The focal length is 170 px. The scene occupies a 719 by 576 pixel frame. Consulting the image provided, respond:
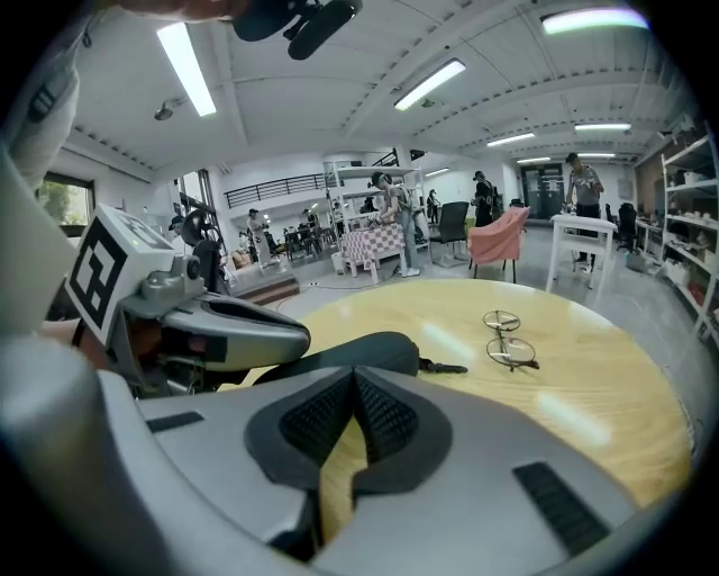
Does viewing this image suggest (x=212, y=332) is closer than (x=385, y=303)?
Yes

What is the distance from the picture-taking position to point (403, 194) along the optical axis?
6.833 ft

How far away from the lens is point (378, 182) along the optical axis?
2.116m

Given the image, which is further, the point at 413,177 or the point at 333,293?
the point at 413,177

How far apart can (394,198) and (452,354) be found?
2309 millimetres

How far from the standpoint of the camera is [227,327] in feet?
0.324

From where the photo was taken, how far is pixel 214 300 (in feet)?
0.426

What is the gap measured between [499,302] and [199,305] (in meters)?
0.397

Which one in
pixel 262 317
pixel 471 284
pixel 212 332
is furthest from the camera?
pixel 471 284

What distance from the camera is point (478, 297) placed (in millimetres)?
276

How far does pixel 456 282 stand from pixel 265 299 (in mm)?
2803

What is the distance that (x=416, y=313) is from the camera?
0.907 feet

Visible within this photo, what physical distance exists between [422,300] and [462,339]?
11.8cm

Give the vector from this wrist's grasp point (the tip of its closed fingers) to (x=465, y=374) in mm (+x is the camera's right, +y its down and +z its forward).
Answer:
(122, 41, 45)

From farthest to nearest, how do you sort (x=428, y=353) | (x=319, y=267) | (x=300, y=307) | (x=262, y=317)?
(x=319, y=267), (x=300, y=307), (x=428, y=353), (x=262, y=317)

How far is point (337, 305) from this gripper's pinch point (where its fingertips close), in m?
0.255

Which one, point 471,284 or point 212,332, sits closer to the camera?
point 212,332

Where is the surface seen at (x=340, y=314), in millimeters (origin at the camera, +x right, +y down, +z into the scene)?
(-31, 56, 322)

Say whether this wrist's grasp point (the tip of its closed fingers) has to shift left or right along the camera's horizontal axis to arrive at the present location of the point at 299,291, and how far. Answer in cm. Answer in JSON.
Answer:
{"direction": "left", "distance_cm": 96.2}

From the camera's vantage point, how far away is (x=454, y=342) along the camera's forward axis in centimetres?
19.6

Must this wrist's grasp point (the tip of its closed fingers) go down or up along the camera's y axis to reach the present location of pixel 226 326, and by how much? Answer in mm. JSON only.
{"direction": "up", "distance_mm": 24}

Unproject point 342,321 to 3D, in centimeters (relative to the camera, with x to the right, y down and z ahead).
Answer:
(-2.7, 6.5, 30.1)

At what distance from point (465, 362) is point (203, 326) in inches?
9.55

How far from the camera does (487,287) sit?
0.978 feet

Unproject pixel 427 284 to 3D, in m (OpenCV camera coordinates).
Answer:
(0.160, -0.002, 0.371)

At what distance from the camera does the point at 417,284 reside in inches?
15.04

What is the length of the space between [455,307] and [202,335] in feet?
1.050
